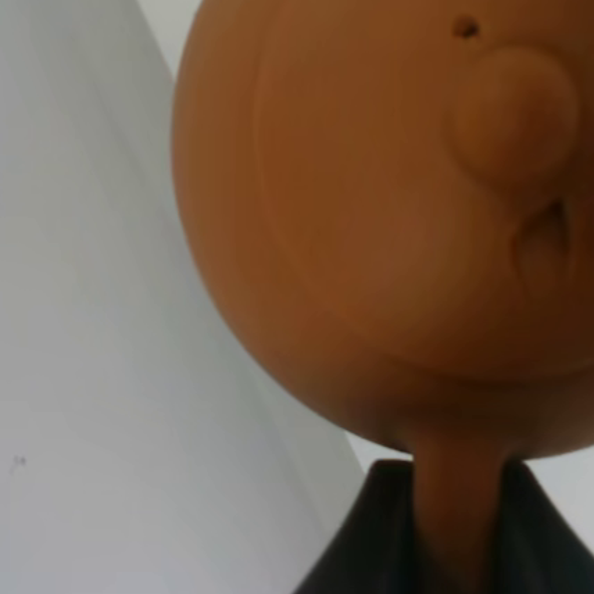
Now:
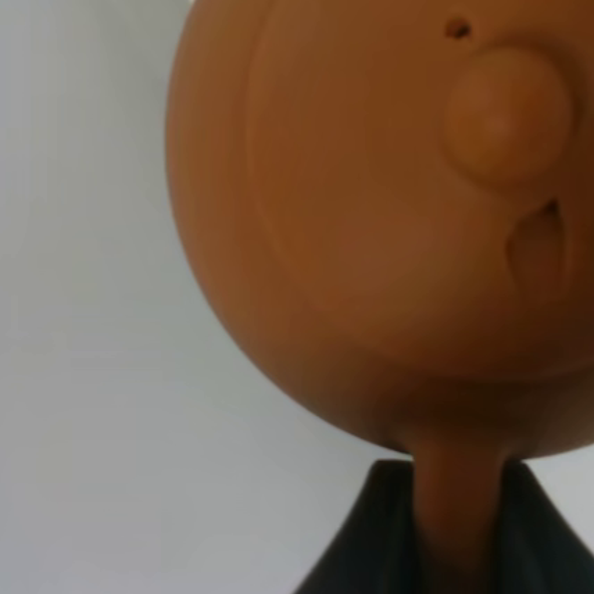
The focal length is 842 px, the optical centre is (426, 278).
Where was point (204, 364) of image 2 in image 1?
[72, 277]
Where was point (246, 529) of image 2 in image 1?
[95, 452]
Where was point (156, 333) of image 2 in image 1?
[23, 237]
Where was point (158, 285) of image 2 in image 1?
[32, 187]
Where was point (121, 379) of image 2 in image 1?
out of view
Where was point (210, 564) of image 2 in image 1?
[51, 483]
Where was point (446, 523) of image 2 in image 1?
moved
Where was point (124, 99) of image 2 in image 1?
out of view
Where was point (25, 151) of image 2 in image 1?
out of view
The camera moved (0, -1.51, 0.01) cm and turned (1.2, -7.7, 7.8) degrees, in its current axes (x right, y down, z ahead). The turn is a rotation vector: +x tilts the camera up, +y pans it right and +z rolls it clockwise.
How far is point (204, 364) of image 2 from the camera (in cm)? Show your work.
Same point in image 1: (72, 277)
Lens distortion: small
With the camera's turn undone = (72, 277) rotated by (-1.2, 7.7, -7.8) degrees = (202, 333)
Shift in y = 333 - 364 = -31 px
Pixels from centre = 333 - 278 = 55 px
Depth = (focal length * move down - pixels from centre * move ahead) / shift = (842 * (-1.51) - 55 * 0.01) / (-31) = (-1271.42 - 0.55) / (-31) = -1271.97 / (-31) = 41.0 cm
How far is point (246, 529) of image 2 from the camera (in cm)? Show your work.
Same point in image 1: (95, 452)
Lens distortion: small
With the camera's turn undone = (95, 452) rotated by (-1.2, 7.7, -7.8) degrees = (245, 497)
Shift in y = 497 - 529 = -32 px
Pixels from centre = 497 - 278 = 219 px
Depth = (focal length * move down - pixels from centre * move ahead) / shift = (842 * (-1.51) - 219 * 0.01) / (-32) = (-1271.42 - 2.19) / (-32) = -1273.61 / (-32) = 39.8 cm
